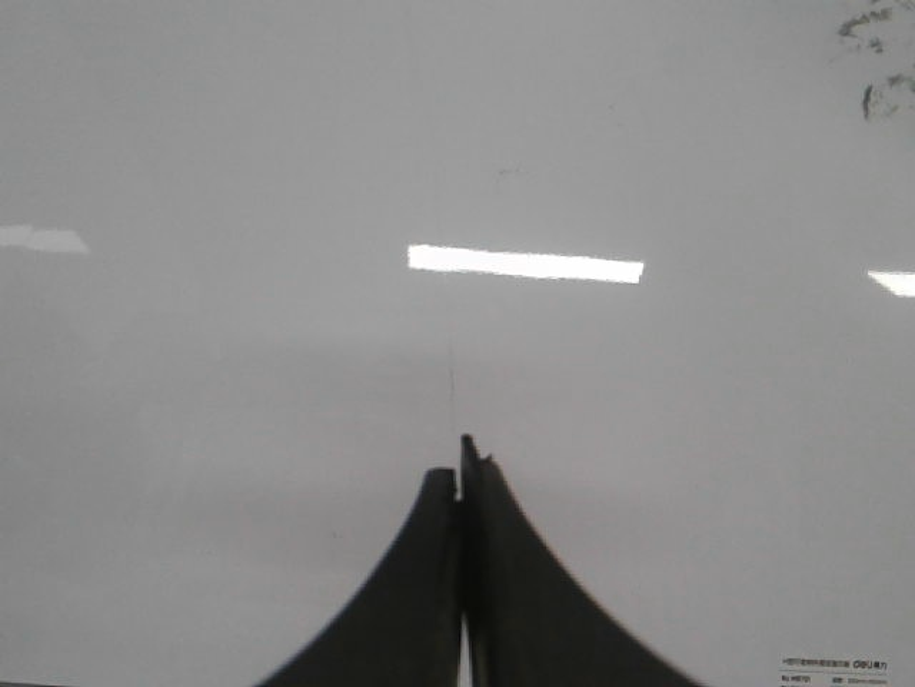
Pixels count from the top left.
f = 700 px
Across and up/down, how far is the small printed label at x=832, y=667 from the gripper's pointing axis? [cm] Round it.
17 cm to the right; 19 cm down.
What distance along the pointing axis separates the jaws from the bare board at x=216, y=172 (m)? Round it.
Approximately 0.22 m.
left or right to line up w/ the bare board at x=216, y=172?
Left.
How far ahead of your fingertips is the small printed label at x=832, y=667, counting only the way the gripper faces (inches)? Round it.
Approximately 6 in.
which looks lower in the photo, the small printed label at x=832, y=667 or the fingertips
The small printed label at x=832, y=667.
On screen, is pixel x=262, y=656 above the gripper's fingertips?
No.
